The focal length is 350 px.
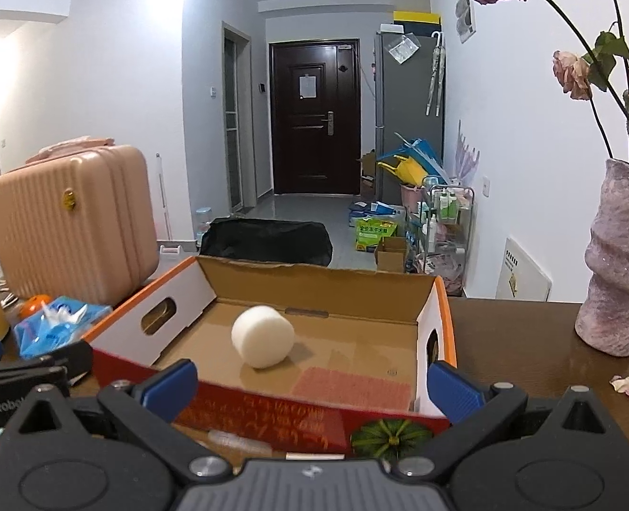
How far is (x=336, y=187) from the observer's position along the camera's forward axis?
469.9 cm

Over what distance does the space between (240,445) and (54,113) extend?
3.69m

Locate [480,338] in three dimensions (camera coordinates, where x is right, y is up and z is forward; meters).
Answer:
(0.207, -0.100, 0.398)

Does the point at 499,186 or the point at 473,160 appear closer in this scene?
the point at 499,186

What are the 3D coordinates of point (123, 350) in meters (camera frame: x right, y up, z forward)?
(-0.200, -0.096, 0.322)

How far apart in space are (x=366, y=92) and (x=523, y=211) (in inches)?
140.97

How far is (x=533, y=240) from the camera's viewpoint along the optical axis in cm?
104.5

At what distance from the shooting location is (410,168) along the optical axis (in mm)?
2432

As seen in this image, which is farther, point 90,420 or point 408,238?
point 408,238

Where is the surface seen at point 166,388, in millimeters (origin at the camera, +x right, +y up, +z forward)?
(-48, -42, 101)

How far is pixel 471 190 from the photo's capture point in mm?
1750

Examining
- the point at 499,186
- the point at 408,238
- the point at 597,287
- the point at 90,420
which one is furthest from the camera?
the point at 408,238

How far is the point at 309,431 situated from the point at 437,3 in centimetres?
332.8

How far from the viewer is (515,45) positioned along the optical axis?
3.441 ft

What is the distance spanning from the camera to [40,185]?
0.38 m

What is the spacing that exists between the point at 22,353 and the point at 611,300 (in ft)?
2.40

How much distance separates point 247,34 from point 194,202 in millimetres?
2274

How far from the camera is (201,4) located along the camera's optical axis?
2.40 m

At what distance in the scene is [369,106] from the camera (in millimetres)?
4225

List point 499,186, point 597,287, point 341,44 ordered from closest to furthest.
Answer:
1. point 597,287
2. point 499,186
3. point 341,44

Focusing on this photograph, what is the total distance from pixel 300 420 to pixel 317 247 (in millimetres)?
968

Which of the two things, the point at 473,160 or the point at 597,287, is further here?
the point at 473,160

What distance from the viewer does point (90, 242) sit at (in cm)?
40.5
